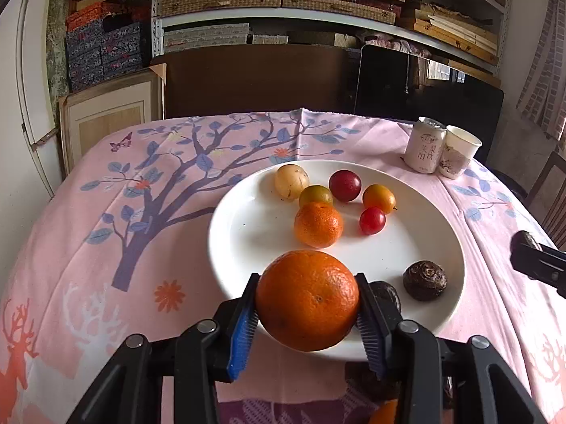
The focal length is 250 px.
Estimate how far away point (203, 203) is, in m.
0.286
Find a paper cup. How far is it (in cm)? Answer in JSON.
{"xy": [460, 144], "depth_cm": 35.1}
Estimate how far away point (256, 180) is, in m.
0.287
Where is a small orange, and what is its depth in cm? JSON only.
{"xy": [317, 222], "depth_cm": 22.3}
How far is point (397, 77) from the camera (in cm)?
93.5
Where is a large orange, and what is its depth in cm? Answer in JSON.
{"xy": [306, 292], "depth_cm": 9.0}
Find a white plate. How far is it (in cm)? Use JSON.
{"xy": [250, 229], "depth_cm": 25.6}
